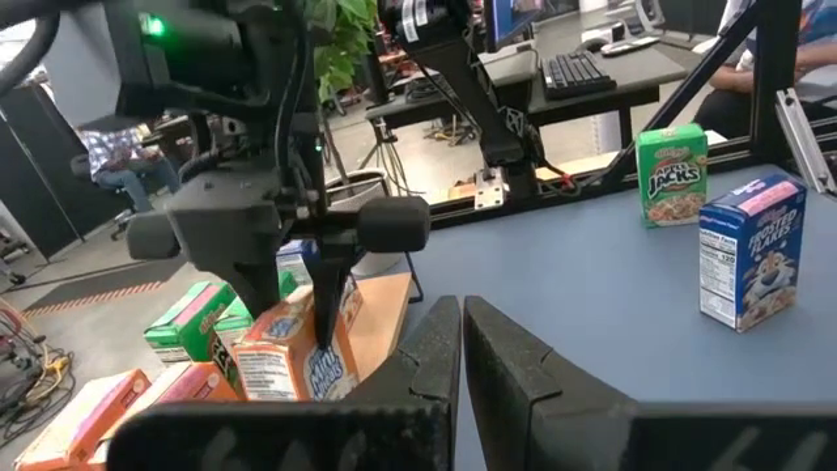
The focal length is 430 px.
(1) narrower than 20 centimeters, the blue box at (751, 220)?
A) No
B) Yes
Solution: B
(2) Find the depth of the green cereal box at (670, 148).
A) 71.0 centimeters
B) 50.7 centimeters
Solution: B
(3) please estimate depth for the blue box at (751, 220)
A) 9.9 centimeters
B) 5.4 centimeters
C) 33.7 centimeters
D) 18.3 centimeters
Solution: C
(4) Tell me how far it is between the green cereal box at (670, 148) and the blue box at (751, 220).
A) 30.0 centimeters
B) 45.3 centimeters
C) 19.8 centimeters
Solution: C
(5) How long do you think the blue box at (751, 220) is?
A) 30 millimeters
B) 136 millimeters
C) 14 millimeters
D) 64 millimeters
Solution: B
